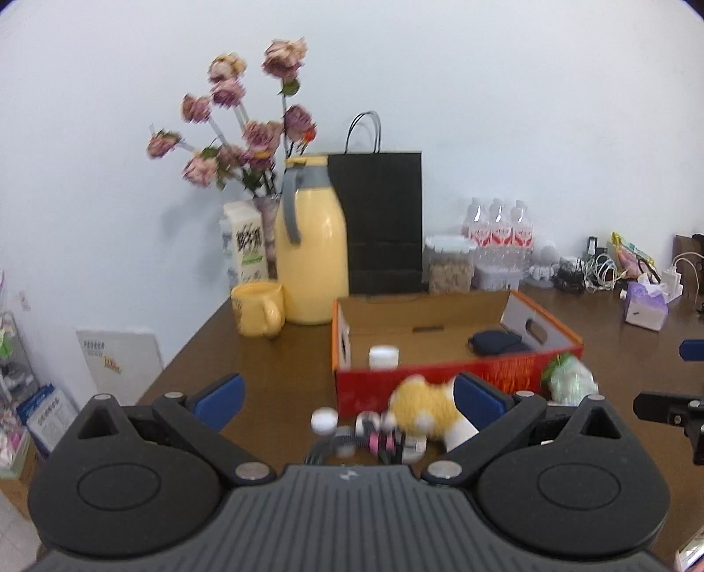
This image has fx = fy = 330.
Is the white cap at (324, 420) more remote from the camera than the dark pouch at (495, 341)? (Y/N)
N
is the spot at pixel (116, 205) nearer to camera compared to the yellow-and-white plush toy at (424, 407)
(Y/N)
N
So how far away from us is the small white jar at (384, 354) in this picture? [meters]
about 0.443 m
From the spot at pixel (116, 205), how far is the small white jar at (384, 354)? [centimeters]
about 91.9 cm
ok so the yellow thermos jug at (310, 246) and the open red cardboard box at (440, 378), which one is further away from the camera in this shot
the yellow thermos jug
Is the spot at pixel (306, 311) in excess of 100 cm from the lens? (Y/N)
N
